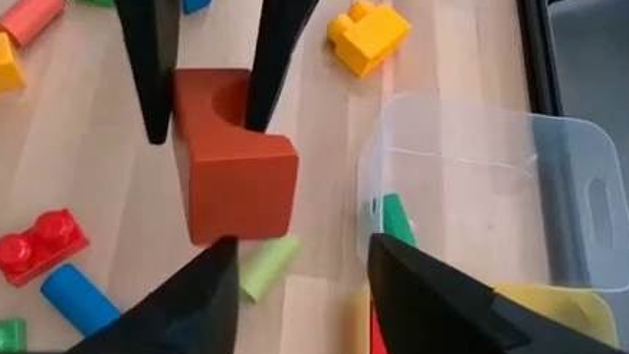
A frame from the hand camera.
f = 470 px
- larger camera distance the notch @ 189,100 or the red arch-shaped block @ 232,171: the notch
- larger camera distance pixel 580,23 or pixel 615,182: pixel 580,23
- larger camera distance pixel 563,133 or pixel 521,15: pixel 521,15
- larger camera distance pixel 628,328 or pixel 586,343: pixel 628,328
- 3D distance between the notch @ 189,100 and the red arch-shaped block @ 232,171: 3.7 cm
- pixel 94,69 camera distance: 41.6 cm
- dist pixel 521,15 to pixel 628,328: 120.9 cm
